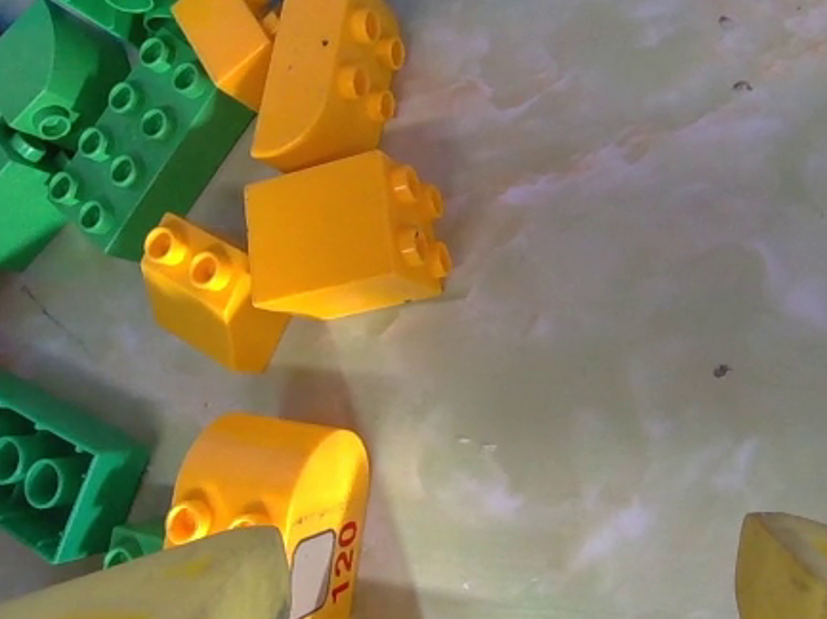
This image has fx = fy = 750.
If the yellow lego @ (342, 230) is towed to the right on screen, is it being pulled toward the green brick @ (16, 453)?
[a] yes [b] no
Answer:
b
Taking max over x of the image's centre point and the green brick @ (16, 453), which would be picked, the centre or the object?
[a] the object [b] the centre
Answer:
b
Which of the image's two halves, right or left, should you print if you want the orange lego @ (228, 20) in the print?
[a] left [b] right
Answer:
a
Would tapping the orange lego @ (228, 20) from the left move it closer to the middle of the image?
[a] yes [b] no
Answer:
a
